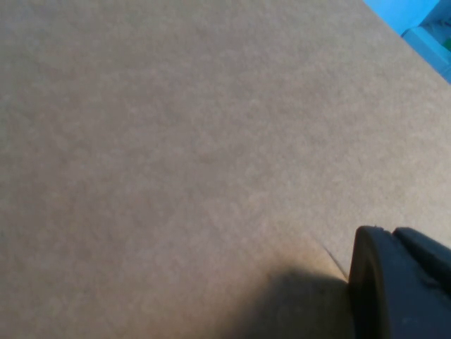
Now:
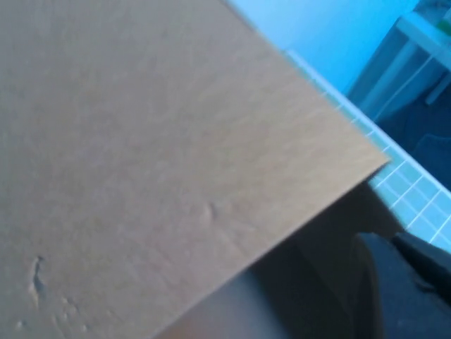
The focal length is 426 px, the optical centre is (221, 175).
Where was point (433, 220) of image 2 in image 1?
out of view
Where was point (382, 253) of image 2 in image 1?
on the gripper
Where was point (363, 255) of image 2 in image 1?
on the gripper
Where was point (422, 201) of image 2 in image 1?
out of view
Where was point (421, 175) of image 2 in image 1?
out of view
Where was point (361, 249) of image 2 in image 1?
on the gripper
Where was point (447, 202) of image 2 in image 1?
out of view
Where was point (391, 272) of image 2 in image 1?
on the gripper
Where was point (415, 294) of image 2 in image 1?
on the gripper
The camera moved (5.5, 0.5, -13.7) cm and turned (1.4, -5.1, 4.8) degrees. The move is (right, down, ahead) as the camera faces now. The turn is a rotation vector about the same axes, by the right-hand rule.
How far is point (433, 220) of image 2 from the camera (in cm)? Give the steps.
Match in image 1: out of view, so can't triangulate
Estimated depth ≈ 60.8 cm
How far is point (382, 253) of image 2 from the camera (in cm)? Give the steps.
Match in image 1: it moves with the camera, so can't triangulate
Estimated depth ≈ 9.2 cm
